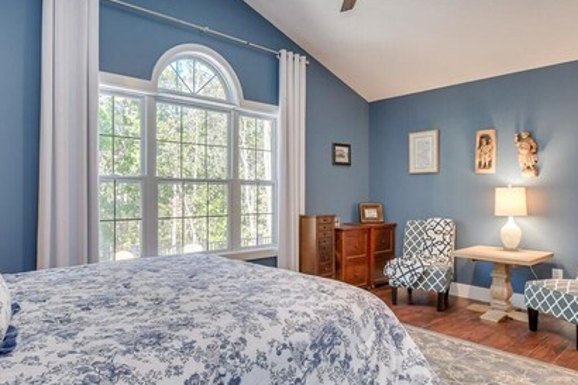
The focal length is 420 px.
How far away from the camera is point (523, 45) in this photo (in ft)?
13.0

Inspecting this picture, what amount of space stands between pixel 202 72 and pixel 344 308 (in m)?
3.16

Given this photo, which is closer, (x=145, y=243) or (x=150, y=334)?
(x=150, y=334)

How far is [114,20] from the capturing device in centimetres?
341

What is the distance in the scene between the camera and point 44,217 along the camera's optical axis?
2930mm

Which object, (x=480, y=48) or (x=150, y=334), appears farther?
(x=480, y=48)

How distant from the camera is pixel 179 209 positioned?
154 inches

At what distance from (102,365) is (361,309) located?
96cm

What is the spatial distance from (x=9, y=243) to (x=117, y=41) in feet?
5.80

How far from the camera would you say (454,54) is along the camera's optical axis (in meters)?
4.34

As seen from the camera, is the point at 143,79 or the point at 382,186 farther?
the point at 382,186

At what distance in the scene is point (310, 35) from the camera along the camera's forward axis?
4666 mm

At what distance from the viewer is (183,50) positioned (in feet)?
12.6

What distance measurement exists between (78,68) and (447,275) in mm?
3809

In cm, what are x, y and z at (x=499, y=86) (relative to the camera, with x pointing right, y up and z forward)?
(228, 115, 448)

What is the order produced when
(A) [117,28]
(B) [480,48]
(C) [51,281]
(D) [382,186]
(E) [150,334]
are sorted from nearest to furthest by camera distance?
(E) [150,334], (C) [51,281], (A) [117,28], (B) [480,48], (D) [382,186]

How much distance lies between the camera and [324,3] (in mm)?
4062

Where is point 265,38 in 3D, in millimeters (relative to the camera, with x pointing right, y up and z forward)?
(-254, 1695, 4539)

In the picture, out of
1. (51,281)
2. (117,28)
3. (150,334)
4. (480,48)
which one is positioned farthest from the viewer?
(480,48)

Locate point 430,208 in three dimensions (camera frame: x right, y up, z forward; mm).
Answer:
(1742, -186, 5119)

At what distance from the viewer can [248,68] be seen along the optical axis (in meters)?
4.39

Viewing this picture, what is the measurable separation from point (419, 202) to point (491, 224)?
2.97ft

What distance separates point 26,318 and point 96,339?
14.9 inches
